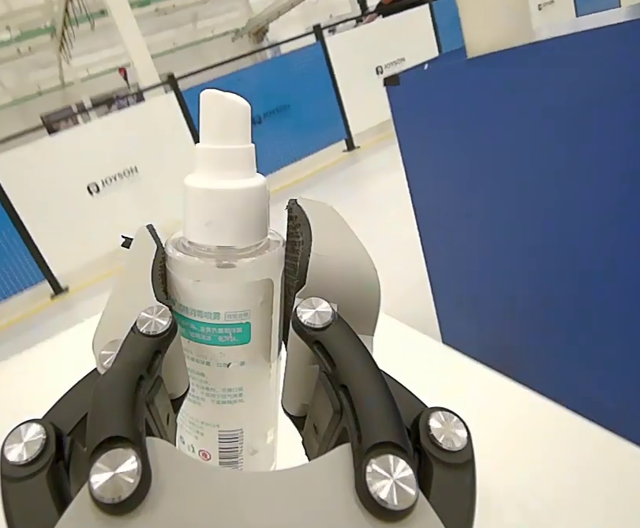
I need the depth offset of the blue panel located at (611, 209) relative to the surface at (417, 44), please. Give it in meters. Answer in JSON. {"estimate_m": -3.61}
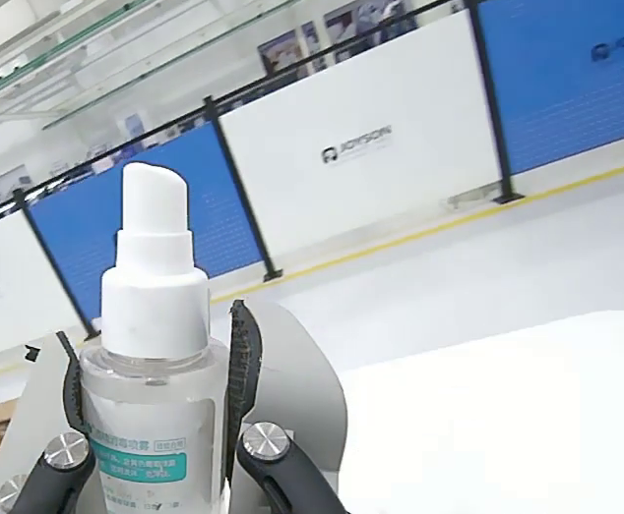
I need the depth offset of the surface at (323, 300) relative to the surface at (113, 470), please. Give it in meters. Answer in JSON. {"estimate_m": 2.45}
